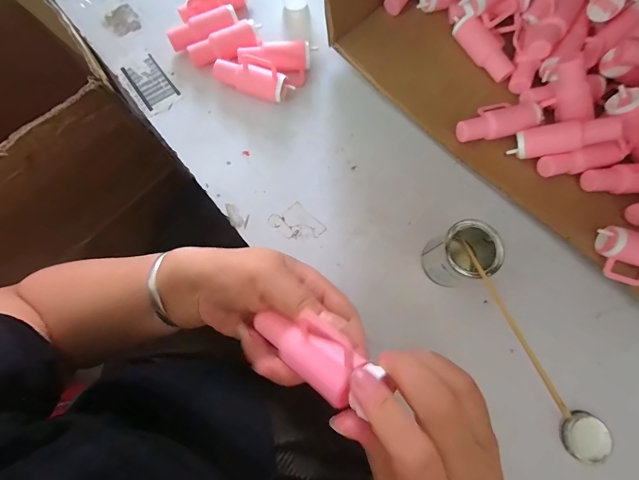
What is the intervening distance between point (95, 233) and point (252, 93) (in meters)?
0.339

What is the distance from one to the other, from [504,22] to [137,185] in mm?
540

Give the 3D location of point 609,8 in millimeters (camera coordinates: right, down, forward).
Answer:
(293, -234, 330)

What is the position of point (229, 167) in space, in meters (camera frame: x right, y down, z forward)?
(-0.098, -0.079, 0.357)

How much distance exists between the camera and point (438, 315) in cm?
33.4

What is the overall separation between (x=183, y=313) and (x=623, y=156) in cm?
44.3

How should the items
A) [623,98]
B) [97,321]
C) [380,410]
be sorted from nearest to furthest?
[380,410] < [97,321] < [623,98]

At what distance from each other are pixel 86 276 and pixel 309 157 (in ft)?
0.797

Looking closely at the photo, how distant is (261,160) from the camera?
0.362 m

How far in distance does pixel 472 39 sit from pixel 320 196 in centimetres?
24.8

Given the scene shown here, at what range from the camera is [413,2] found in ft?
1.275

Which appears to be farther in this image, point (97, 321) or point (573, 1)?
point (573, 1)

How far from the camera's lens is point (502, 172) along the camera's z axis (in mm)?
350

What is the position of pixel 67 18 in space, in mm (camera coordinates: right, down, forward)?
(-296, -260, 384)

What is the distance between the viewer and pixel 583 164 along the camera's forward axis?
33.2 centimetres

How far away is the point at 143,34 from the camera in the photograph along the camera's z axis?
39.2 cm

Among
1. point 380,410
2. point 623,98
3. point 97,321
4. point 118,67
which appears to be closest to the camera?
point 380,410

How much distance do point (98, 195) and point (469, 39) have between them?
0.525m

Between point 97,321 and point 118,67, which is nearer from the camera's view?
point 97,321

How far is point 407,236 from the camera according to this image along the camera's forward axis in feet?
1.128

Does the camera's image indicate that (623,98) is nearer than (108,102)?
Yes

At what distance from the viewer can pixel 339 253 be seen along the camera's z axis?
1.116ft

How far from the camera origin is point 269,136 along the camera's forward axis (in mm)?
369
